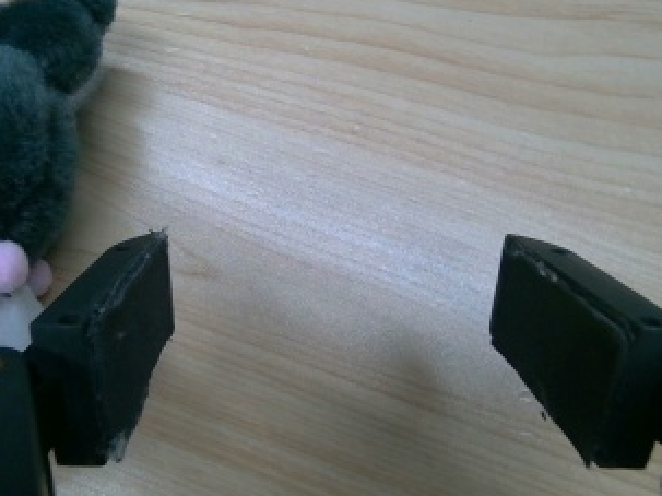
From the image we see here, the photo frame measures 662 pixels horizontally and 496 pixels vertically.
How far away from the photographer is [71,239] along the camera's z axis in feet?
0.398

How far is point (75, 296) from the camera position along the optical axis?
0.067 m

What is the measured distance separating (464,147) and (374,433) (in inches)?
3.38

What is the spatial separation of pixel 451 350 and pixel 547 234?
1.78 inches

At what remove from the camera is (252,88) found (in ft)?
0.474

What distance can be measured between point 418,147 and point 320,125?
1.18 inches

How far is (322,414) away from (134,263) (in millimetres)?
61

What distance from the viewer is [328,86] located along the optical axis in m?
0.148

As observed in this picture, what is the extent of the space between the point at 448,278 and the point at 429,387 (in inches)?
1.16

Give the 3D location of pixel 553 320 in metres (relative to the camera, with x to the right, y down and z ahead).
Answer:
(0.036, 0.012, 0.081)

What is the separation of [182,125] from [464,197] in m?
0.085

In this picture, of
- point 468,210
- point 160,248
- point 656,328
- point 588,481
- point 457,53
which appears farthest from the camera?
point 457,53

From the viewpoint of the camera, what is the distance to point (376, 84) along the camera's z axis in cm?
15.0

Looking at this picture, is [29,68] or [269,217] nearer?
[29,68]

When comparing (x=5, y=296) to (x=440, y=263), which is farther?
(x=440, y=263)

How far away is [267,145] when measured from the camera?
13.8 cm

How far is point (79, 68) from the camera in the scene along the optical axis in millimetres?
111

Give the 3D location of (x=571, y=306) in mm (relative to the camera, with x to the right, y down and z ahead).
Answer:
(37, 9, 77)

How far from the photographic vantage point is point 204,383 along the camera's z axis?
0.371 ft

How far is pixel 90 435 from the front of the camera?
0.206 ft

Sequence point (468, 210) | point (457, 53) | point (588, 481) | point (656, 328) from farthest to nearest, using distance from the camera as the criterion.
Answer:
1. point (457, 53)
2. point (468, 210)
3. point (588, 481)
4. point (656, 328)

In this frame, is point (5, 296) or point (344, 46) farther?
point (344, 46)

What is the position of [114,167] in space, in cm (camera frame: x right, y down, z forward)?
(-6.1, -2.3, 13.0)
